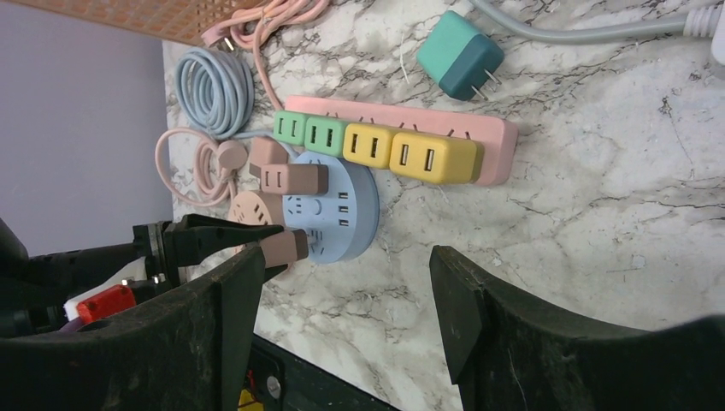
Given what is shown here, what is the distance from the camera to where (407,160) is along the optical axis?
0.220 meters

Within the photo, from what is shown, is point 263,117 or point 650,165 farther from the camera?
point 263,117

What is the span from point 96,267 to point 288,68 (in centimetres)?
27.7

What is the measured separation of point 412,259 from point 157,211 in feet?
1.914

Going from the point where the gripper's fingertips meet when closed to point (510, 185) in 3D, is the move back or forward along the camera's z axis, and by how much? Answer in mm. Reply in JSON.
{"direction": "forward", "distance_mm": 102}

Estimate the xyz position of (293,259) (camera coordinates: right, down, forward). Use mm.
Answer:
(-61, 43, 315)

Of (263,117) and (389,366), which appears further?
(263,117)

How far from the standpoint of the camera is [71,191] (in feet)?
1.989

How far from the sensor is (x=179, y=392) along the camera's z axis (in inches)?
3.09

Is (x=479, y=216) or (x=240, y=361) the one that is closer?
(x=240, y=361)

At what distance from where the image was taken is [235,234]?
0.270 m

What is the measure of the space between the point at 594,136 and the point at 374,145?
0.130 m

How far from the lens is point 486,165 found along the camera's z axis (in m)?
0.233

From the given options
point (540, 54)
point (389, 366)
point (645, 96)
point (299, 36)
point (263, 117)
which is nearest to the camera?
point (645, 96)

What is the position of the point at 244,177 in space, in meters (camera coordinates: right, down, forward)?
(-0.159, -0.040, 0.491)

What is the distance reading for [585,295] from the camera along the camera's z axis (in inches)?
8.87

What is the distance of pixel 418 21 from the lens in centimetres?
29.0

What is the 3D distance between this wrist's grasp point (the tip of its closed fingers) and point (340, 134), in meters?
0.127

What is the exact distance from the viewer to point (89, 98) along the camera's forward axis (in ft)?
2.026

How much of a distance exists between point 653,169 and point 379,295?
0.228 metres

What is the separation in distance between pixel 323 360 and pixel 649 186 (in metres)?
0.340

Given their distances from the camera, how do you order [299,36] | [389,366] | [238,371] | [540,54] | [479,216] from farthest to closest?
[299,36] > [389,366] > [479,216] > [540,54] > [238,371]

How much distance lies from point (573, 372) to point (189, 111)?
532 mm

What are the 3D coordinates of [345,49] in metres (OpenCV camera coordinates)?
(-0.018, -0.149, 0.346)

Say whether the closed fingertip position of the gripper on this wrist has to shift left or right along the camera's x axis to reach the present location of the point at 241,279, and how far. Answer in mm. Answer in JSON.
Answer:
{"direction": "left", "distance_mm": 33}

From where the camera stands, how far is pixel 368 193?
324 mm

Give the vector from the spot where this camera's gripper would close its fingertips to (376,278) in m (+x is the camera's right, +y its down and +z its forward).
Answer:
(0.017, 0.047, 0.194)
